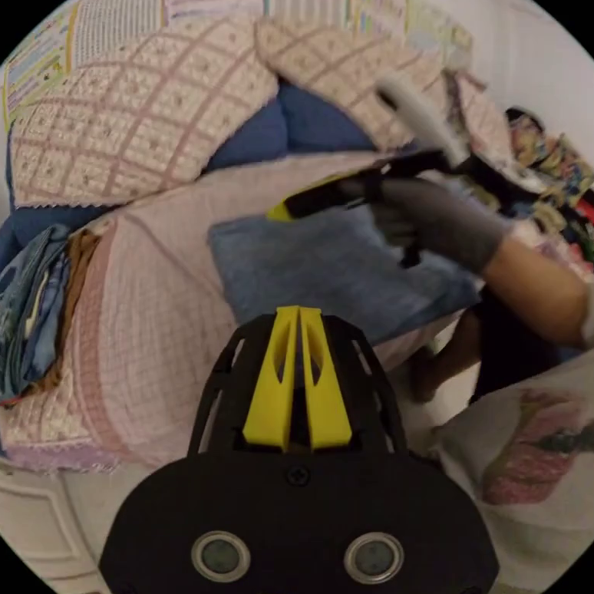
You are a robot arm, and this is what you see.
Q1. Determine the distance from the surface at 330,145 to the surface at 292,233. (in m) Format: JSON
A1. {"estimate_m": 0.918}

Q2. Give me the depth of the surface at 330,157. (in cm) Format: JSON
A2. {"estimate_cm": 109.4}

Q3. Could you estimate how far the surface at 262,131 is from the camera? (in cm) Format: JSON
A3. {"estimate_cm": 90.7}

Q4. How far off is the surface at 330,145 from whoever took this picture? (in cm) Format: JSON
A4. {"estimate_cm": 109.0}

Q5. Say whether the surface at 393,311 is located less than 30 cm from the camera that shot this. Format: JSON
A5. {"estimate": false}

